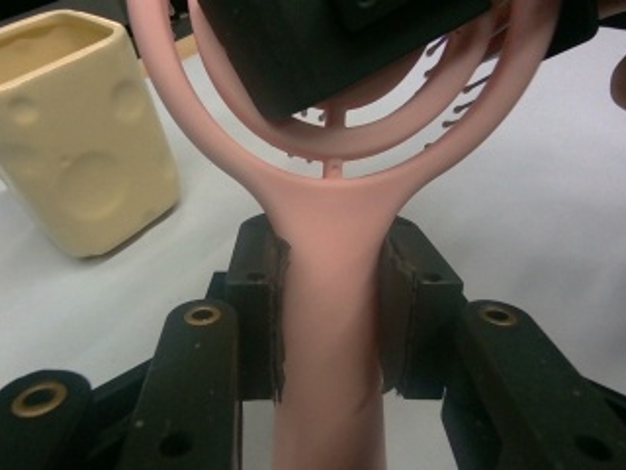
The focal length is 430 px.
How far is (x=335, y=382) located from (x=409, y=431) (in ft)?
0.36

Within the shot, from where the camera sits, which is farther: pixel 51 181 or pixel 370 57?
pixel 51 181

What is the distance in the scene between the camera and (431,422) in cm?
17.6

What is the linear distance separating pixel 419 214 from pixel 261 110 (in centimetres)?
19.5

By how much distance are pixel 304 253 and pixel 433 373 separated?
30mm

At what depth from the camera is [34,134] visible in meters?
0.18

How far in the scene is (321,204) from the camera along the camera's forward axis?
0.08 m

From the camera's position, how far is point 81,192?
0.697 ft

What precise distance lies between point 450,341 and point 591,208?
0.23 meters

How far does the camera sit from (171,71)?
6.7cm

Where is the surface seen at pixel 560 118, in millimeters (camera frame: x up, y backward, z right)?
(84, -315, 177)

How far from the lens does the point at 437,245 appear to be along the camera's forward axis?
24.1cm

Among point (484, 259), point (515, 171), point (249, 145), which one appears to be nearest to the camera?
point (484, 259)

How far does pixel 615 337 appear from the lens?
0.647 ft

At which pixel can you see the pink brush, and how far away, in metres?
(331, 324), 0.081 metres

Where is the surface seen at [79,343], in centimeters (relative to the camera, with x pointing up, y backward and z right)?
(-5.6, -21.0, -12.0)

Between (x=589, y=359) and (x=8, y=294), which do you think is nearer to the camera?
(x=589, y=359)

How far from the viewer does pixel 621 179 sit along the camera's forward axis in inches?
10.54
